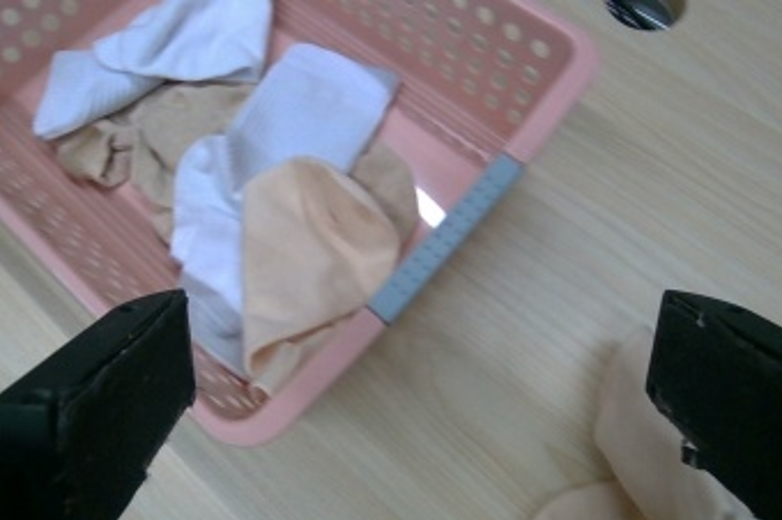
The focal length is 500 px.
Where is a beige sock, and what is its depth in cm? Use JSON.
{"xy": [665, 502], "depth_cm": 20.6}
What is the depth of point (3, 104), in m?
0.307
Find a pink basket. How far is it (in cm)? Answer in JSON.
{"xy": [493, 63], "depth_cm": 24.4}
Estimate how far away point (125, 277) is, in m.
0.245
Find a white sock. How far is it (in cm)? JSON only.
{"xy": [192, 40], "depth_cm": 29.4}
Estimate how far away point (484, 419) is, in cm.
24.0
